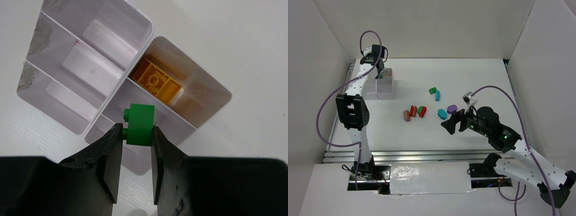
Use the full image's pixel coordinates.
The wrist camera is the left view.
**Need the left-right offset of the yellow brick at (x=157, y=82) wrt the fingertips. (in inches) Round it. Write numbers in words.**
Right: one inch.

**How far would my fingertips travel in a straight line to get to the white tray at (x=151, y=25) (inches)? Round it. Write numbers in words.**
Three inches.

